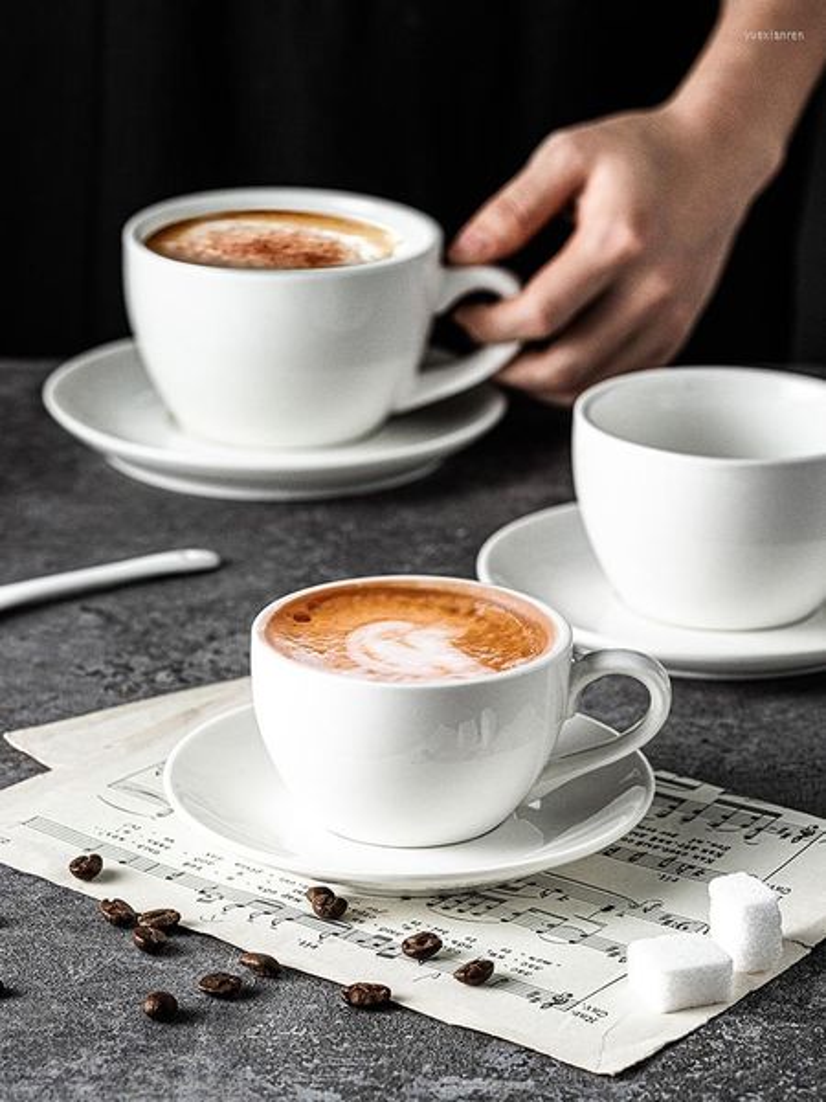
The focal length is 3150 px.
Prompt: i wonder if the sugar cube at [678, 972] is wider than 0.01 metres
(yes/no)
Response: Yes.

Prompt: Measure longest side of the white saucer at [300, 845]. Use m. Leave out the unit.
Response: 0.133

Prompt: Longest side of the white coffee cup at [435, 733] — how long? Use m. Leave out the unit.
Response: 0.114

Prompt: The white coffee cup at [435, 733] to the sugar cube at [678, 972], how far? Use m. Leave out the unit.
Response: 0.102

